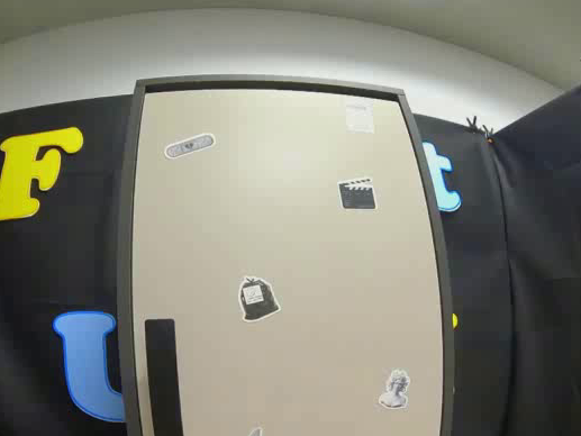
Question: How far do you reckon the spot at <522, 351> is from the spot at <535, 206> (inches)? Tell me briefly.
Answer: ~20.7 inches

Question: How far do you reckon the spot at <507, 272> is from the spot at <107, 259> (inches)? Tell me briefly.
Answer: ~47.3 inches

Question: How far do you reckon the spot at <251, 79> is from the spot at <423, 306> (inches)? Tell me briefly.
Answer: ~16.1 inches

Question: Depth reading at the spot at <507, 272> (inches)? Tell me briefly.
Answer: 42.5 inches or so.

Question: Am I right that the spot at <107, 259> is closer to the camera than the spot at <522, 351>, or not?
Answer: Yes.

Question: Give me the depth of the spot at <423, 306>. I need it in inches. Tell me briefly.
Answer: That's 16.2 inches.

